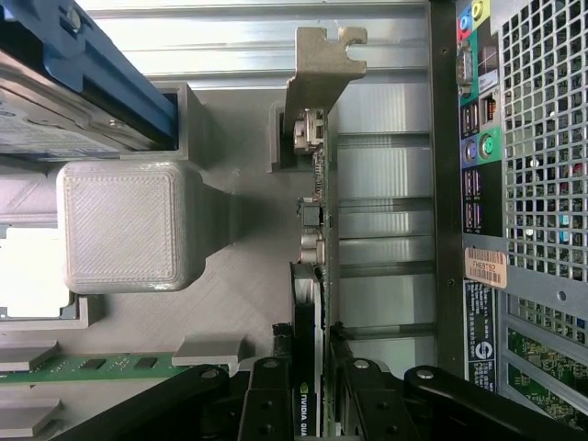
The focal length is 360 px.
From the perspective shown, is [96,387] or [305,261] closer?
[305,261]

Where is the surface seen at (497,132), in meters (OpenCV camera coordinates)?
(0.098, -0.044, 0.172)

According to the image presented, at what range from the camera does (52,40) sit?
82 millimetres

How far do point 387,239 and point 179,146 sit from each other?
5.24 inches

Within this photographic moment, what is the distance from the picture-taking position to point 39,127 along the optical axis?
0.129 meters

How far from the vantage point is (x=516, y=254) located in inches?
6.35

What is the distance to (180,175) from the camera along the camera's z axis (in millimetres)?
76

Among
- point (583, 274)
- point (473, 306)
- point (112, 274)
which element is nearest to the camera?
point (112, 274)

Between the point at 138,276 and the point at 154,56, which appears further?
the point at 154,56

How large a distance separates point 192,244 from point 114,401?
0.629ft

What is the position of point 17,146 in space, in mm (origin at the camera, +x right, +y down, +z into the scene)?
(-124, -35, 161)

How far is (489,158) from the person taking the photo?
7.07 inches

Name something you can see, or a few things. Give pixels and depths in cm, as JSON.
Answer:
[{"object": "gpu", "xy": [310, 277], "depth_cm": 14.4}, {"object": "RAM stick", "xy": [93, 368], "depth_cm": 19.7}]

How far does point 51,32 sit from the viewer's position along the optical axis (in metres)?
0.081

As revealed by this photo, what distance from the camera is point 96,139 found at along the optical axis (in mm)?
149

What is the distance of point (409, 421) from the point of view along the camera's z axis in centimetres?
7.5

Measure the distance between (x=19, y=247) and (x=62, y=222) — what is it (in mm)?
160

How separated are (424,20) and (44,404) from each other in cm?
32.6
